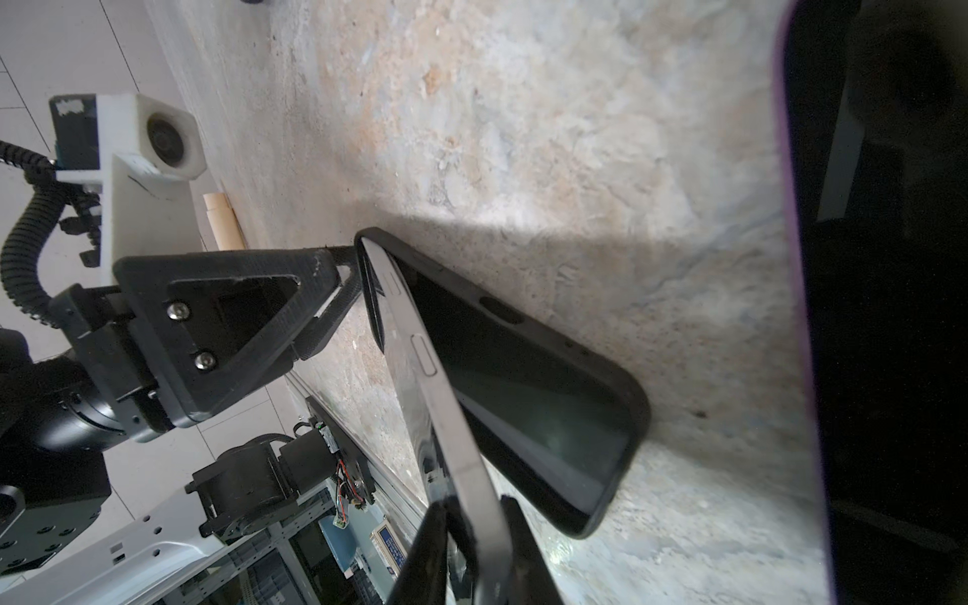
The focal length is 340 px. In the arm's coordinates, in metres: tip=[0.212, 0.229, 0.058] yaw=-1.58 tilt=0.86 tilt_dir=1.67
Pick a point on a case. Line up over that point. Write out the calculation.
Case: pixel (565, 419)
Spot straight below the gripper: (548, 442)
Offset right in the image ≈ 0.005 m
Offset up in the image ≈ 0.014 m
Image right, in the arm's axes = (cos(yaw), sin(yaw)) = (cos(-1.58), sin(-1.58)) = (-0.009, -1.000)
Image up, in the arm's axes = (-sin(yaw), cos(yaw)) = (1.000, -0.009)
Move = offset right * image right + offset up * image up = 0.005 * (-0.009, -1.000) + 0.014 * (1.000, -0.009) = (0.014, -0.005) m
Target = tip + move = (0.212, 0.229) + (0.014, -0.005) = (0.226, 0.224) m
Length of the move = sqrt(0.014^2 + (-0.005)^2) = 0.015 m
Lined up before moving (within 0.02 m)? 0.015 < 0.02, so yes
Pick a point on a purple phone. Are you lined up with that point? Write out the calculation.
Purple phone: pixel (863, 263)
Spot straight below the gripper: (548, 442)
Offset right in the image ≈ 0.044 m
Offset up in the image ≈ 0.074 m
Image right, in the arm's axes = (cos(yaw), sin(yaw)) = (cos(-1.58), sin(-1.58)) = (-0.009, -1.000)
Image up, in the arm's axes = (-sin(yaw), cos(yaw)) = (1.000, -0.009)
Move = offset right * image right + offset up * image up = 0.044 * (-0.009, -1.000) + 0.074 * (1.000, -0.009) = (0.074, -0.045) m
Target = tip + move = (0.212, 0.229) + (0.074, -0.045) = (0.286, 0.184) m
Length of the move = sqrt(0.074^2 + (-0.045)^2) = 0.087 m
Lined up (within 0.02 m)? 0.087 >= 0.02, so no
